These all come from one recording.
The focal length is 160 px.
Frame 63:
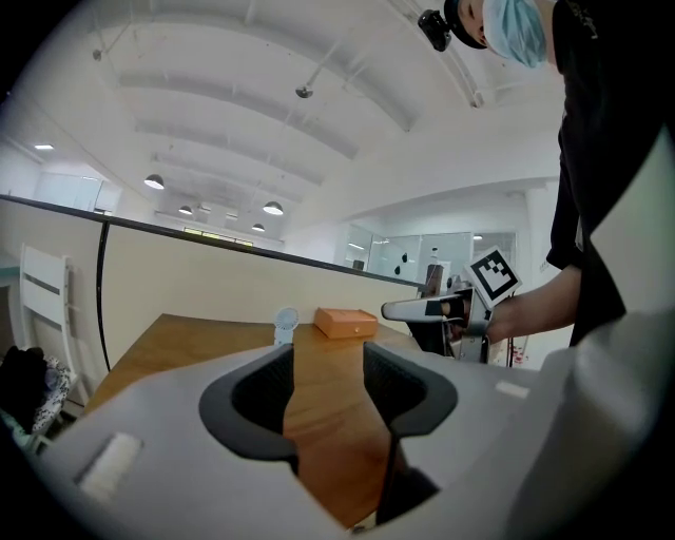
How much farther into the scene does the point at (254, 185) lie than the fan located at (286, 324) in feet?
13.4
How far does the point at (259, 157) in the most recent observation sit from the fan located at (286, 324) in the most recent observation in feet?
15.1
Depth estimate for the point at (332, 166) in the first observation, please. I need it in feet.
12.4
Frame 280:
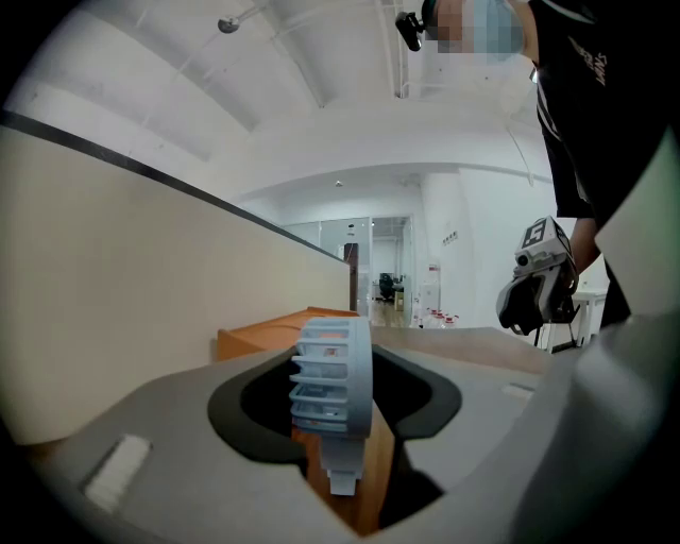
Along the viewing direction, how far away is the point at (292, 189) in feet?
7.6
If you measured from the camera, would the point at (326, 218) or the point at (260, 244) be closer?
point at (260, 244)
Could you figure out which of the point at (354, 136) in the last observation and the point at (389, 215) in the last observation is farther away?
point at (389, 215) in the last observation
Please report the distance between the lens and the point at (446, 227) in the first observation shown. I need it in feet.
10.8
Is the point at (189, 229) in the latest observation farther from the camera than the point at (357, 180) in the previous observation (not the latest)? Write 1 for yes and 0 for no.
0
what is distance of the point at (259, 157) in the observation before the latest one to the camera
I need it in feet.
11.1
